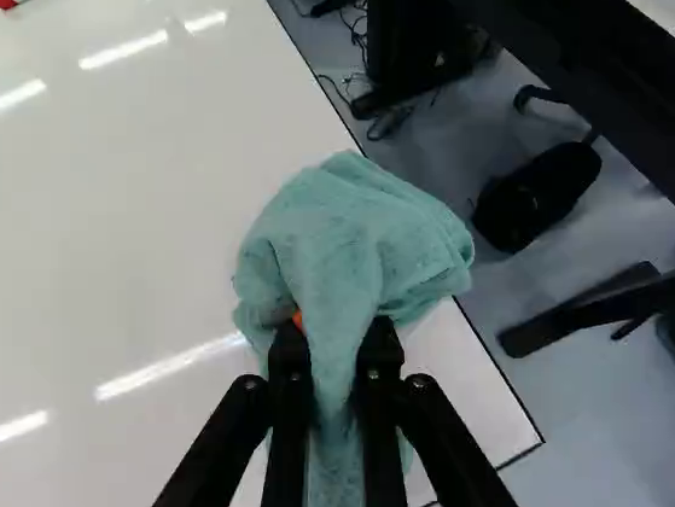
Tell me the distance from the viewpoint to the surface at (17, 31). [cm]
Approximately 37.1 cm.
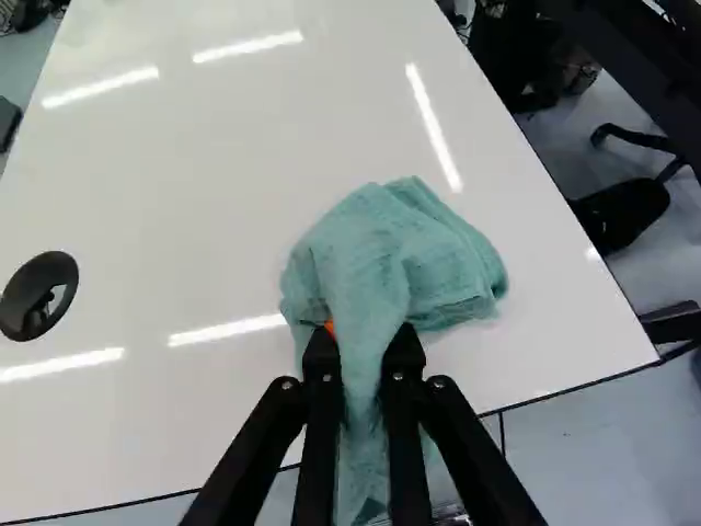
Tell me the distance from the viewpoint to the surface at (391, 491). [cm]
Approximately 8.5 cm.
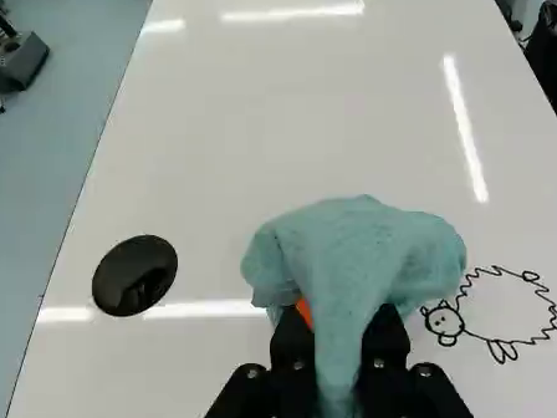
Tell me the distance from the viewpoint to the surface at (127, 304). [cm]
Approximately 30.4 cm.
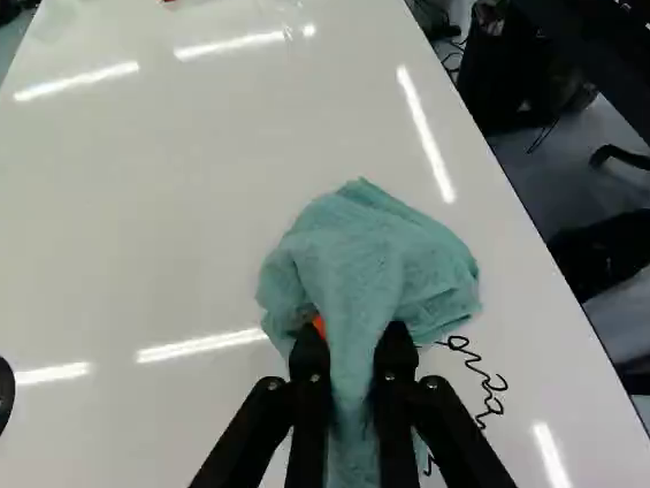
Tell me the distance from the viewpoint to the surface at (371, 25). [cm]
Approximately 39.1 cm.
